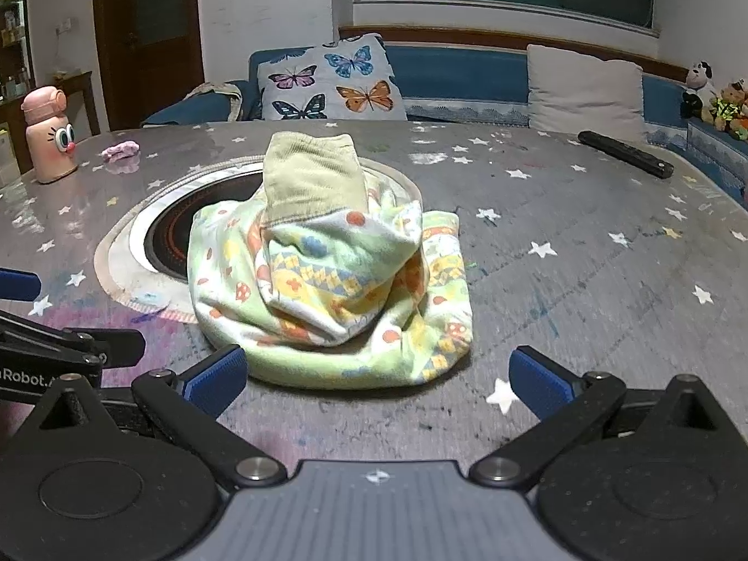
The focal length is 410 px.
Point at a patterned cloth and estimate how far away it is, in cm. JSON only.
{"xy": [336, 284], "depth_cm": 19.3}
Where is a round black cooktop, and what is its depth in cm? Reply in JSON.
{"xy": [167, 239], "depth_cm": 34.8}
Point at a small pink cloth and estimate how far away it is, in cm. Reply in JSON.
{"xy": [124, 150], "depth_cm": 55.6}
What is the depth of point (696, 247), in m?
0.314
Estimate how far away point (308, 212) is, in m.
0.213
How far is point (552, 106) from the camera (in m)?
1.627
